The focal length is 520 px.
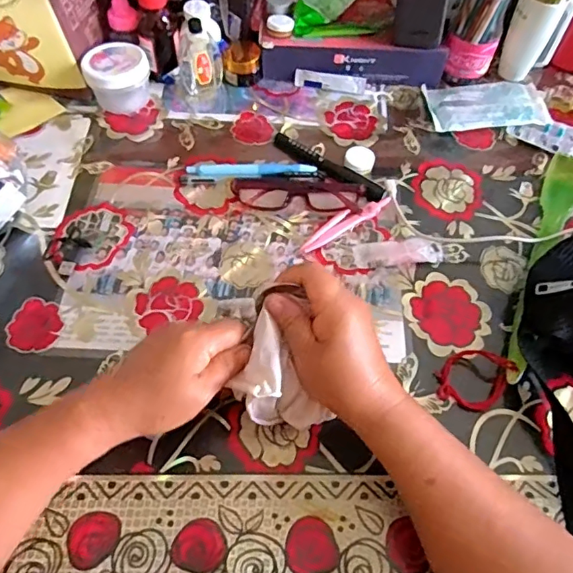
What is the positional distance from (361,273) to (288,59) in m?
0.282

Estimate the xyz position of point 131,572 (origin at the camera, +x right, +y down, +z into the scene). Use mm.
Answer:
(-103, 191, 362)

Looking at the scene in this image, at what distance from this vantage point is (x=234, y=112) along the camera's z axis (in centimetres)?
58.8

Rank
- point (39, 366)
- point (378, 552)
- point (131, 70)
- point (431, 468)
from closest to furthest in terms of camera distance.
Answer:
1. point (431, 468)
2. point (378, 552)
3. point (39, 366)
4. point (131, 70)

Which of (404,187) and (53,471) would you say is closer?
(53,471)

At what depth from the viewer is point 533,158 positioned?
1.814 ft

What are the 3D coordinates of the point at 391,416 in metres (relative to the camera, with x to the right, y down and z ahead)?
(0.069, 0.084, 0.340)

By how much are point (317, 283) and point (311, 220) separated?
167mm

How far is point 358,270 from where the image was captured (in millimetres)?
481

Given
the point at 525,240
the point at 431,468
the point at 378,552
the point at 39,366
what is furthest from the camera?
the point at 525,240

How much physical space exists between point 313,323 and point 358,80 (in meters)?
0.368

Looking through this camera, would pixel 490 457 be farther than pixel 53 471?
Yes

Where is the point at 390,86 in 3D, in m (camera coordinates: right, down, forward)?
(0.126, -0.242, 0.607)

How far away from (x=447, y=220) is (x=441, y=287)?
0.258 ft

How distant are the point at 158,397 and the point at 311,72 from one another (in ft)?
1.393

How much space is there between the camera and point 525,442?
408mm

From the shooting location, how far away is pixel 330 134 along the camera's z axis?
56.9 centimetres

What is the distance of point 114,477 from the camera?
15.48 inches

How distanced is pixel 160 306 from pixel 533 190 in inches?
15.49

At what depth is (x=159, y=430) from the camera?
0.346 metres

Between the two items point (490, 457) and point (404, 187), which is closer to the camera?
point (490, 457)

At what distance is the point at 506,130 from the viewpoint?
0.565m

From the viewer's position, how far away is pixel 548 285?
41.6 cm
